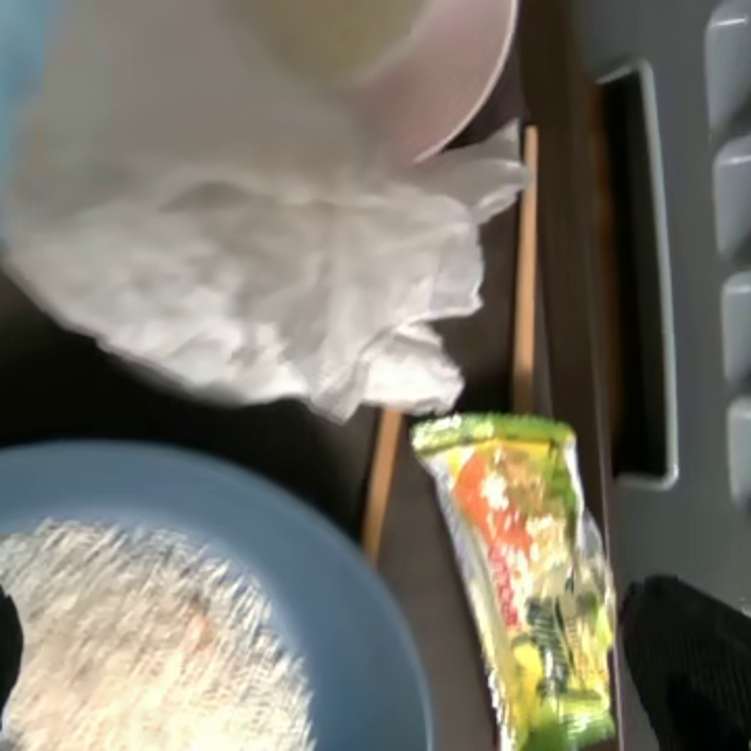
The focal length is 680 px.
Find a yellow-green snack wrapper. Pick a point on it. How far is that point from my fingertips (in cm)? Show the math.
Where the fingertips would meet: pixel (308, 617), depth ≈ 9.5 cm
Yellow-green snack wrapper: pixel (520, 572), depth ≈ 24.8 cm
Forward = object depth − fingertip depth = 24.8 − 9.5 = 15.3 cm
Right of the fingertips ≈ 7.6 cm
Down from the fingertips ≈ 3.8 cm
Distance = √(forward² + right² + down²) = √(15.3² + 7.6² + 3.8²) = 17.5 cm
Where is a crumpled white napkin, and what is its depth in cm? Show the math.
Location: (251, 251)
Opposite edges: (192, 393), (305, 76)
Apparent span = √((305 − 192)² + (393 − 76)²) = 337 px
True span ≈ 9.3 cm
Distance from the camera = focal length × true span ÷ apparent span = 680 × 9.3 ÷ 337 = 18.8 cm
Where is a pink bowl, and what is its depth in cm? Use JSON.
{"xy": [457, 94], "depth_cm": 19.4}
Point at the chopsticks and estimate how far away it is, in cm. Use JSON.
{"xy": [524, 274], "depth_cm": 25.1}
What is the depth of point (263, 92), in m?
0.153
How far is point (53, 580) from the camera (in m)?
0.217
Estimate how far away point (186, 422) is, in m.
0.228
